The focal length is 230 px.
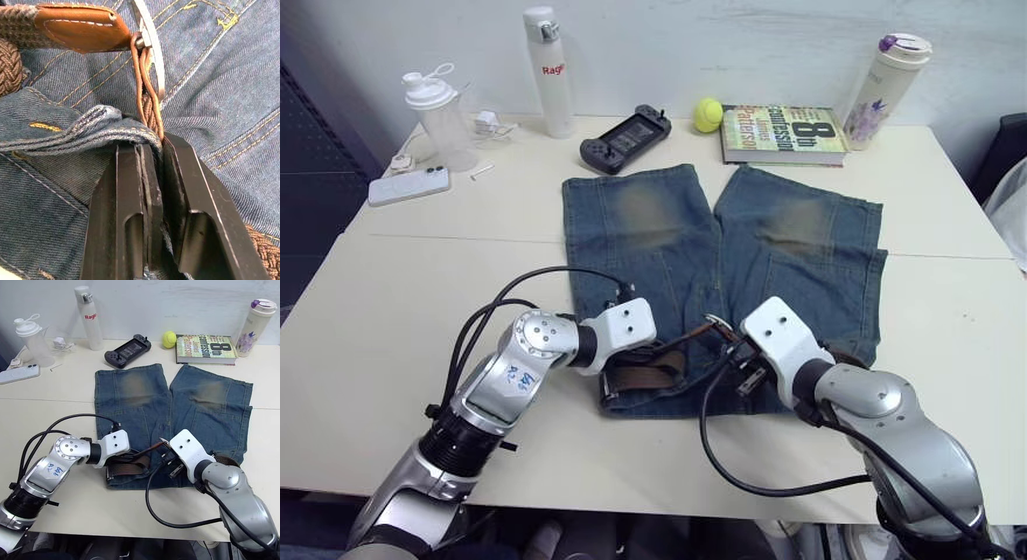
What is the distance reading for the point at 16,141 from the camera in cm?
8.3

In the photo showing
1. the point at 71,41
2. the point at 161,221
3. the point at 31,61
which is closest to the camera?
the point at 161,221

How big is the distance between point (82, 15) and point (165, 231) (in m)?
0.081

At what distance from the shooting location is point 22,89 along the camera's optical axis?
11.7cm

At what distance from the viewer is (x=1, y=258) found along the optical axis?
0.095 metres

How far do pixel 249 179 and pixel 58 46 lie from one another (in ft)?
0.436

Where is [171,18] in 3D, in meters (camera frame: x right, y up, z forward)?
(0.023, 0.087, 0.164)

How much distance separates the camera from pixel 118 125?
80 millimetres

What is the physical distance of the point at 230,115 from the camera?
6.05 inches

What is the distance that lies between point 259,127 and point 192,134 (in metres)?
0.052

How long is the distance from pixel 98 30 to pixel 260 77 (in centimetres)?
13.3

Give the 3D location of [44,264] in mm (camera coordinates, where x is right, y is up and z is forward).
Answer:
(-41, -54, 97)

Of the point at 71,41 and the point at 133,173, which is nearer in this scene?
the point at 133,173

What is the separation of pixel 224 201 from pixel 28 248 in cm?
8.4

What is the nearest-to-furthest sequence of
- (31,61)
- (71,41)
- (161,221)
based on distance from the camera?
(161,221) → (71,41) → (31,61)

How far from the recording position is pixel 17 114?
0.105m

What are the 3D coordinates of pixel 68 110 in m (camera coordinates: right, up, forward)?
(-0.037, 0.015, 0.116)

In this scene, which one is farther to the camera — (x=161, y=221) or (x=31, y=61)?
(x=31, y=61)

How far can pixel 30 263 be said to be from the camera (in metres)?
0.096

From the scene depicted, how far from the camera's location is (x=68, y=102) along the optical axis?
126 mm

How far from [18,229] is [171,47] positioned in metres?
0.139

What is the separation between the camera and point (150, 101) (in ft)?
0.289

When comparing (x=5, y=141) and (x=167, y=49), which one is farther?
(x=167, y=49)
